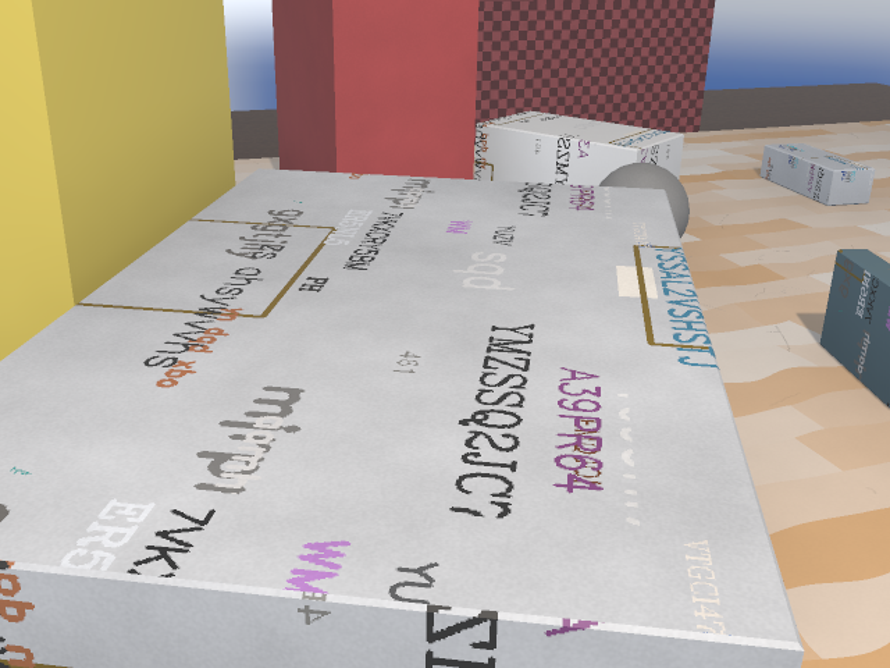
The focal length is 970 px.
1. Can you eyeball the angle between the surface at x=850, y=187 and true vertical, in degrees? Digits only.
0
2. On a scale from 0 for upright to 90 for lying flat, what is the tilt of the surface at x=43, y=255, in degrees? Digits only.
0
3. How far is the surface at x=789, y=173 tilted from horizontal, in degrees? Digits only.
90
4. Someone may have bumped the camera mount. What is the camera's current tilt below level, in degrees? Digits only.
23
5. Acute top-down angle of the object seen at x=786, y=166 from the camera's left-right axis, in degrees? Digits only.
75
